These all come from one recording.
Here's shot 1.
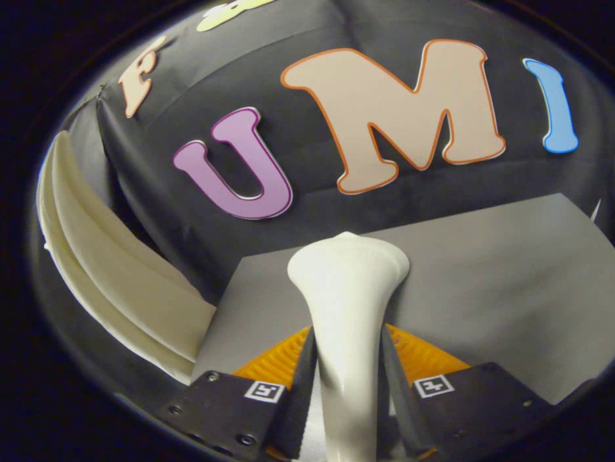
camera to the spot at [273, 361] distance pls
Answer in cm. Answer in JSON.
{"value_cm": 9.4}
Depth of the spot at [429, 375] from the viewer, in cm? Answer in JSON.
{"value_cm": 6.1}
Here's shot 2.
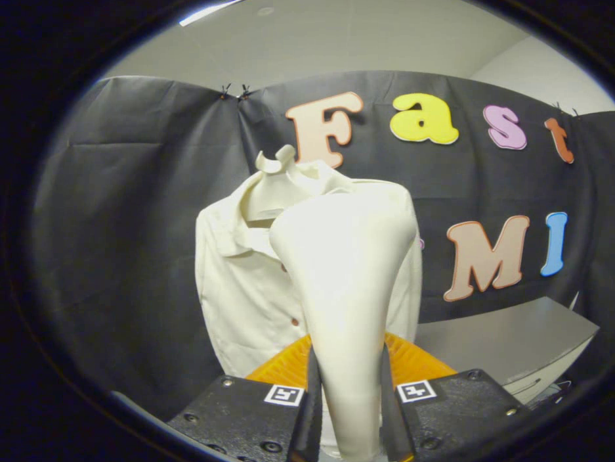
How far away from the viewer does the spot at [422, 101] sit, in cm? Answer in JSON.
{"value_cm": 38.9}
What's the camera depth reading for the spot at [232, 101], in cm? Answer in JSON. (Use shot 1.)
{"value_cm": 30.7}
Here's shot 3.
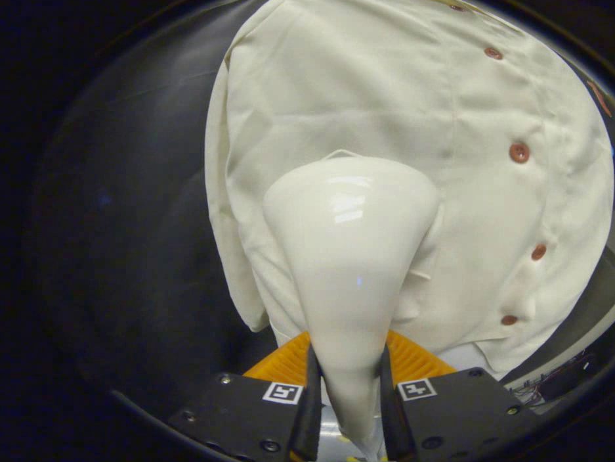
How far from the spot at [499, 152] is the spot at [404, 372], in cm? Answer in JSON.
{"value_cm": 16.5}
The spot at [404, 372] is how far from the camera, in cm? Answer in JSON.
{"value_cm": 6.7}
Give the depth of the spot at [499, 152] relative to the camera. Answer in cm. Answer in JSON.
{"value_cm": 8.8}
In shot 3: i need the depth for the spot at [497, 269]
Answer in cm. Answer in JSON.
{"value_cm": 10.5}
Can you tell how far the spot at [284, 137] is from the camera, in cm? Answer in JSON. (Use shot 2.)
{"value_cm": 51.1}
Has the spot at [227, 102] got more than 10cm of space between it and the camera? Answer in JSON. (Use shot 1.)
{"value": true}
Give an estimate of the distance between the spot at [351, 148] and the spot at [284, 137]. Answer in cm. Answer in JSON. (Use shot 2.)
{"value_cm": 18.7}
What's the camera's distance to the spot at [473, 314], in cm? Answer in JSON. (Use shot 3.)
{"value_cm": 12.0}
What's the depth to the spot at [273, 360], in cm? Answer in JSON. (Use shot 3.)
{"value_cm": 9.2}
